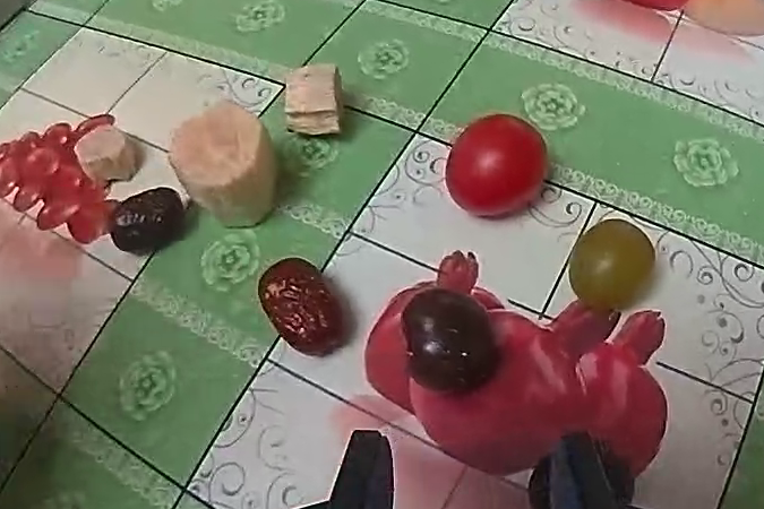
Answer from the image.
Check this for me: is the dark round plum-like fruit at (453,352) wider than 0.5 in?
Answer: Yep
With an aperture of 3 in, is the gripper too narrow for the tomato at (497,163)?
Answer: Nope
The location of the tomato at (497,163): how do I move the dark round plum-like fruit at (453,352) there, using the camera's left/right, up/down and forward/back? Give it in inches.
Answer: 0.5 in to the right, then 2.1 in up, then 0.9 in forward
